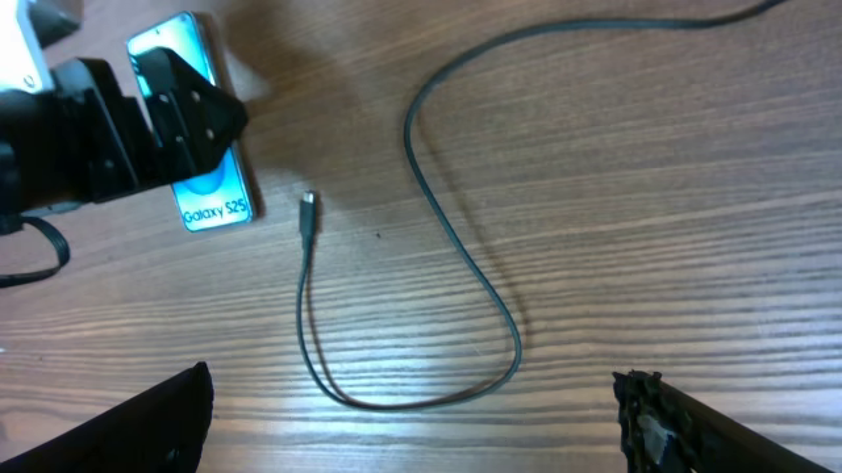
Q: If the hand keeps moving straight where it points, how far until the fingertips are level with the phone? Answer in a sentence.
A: Looking down the gripper's axis, the fingertips are behind the phone by 22 centimeters.
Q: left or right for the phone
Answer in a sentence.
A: Relative to the gripper, the phone is on the left.
